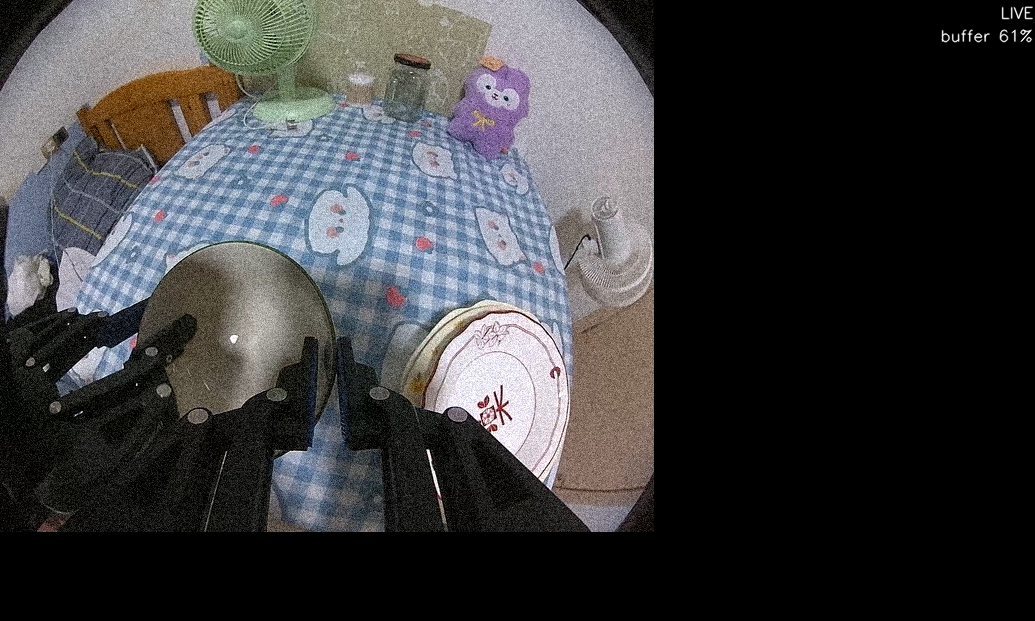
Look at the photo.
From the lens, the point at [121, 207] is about 62.9 cm away.
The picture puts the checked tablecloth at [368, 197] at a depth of 31.1 cm.
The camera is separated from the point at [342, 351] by 10.7 cm.
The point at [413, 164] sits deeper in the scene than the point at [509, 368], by 16.7 cm.
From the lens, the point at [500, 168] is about 35.9 cm away.
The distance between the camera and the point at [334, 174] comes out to 33.2 cm.
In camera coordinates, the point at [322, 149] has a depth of 36.1 cm.
